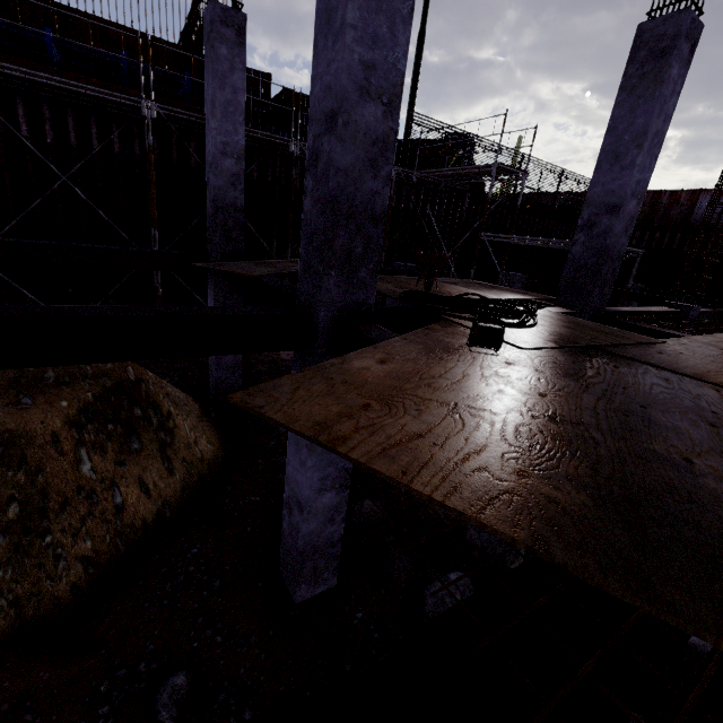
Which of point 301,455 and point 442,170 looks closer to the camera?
point 301,455

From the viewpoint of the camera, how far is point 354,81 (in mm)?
2900

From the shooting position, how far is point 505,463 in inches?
56.2

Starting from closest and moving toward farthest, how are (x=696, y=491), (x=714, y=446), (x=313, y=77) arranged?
(x=696, y=491)
(x=714, y=446)
(x=313, y=77)

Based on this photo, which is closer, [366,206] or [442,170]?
[366,206]

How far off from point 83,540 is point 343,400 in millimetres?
5491

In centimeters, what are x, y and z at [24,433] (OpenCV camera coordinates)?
(-423, 90, 454)

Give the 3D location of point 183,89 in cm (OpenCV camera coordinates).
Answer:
(-659, -1007, 1340)

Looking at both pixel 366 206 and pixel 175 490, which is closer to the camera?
pixel 366 206

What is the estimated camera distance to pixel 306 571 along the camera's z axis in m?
4.64

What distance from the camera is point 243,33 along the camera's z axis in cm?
639

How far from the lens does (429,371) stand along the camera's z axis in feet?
7.70

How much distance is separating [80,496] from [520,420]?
587cm

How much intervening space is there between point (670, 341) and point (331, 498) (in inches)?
178

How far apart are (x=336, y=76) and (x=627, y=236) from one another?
18.2 ft

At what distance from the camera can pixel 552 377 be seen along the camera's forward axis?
253 centimetres

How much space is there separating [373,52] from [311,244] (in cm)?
159

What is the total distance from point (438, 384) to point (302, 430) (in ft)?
3.21

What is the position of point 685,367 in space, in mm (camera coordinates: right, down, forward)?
(2877, 55, 3213)

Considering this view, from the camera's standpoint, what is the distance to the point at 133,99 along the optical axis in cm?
910

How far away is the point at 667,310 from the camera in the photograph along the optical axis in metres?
8.57

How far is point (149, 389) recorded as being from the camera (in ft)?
19.9

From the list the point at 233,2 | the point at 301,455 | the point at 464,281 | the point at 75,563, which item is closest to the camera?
the point at 301,455
